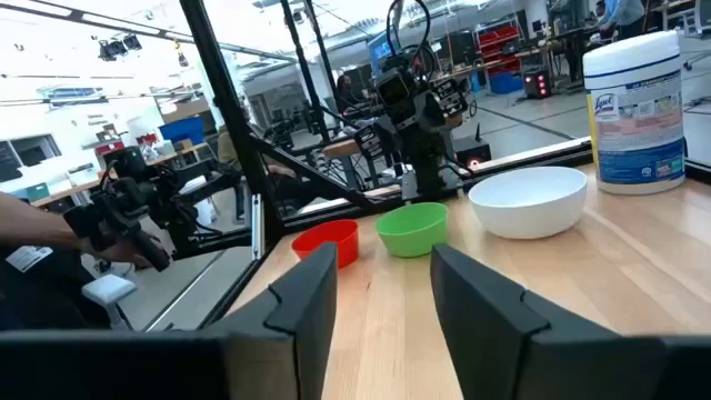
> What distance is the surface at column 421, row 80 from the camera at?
It's about 624 millimeters away.
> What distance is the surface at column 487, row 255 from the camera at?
It's about 495 millimeters away.
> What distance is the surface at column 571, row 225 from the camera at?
It's about 486 millimeters away.
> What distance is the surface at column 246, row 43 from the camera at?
It's about 4756 millimeters away.
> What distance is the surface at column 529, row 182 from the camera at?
It's about 571 millimeters away.
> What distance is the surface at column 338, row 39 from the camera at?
It's about 4933 millimeters away.
